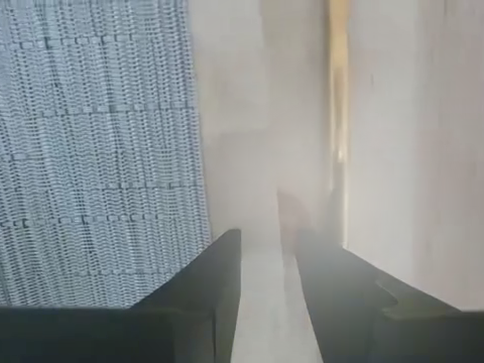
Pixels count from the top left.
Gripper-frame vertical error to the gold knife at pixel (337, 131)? up: 3.5cm
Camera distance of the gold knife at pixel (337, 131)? 10.0cm
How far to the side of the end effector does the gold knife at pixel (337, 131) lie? right: 2.0cm
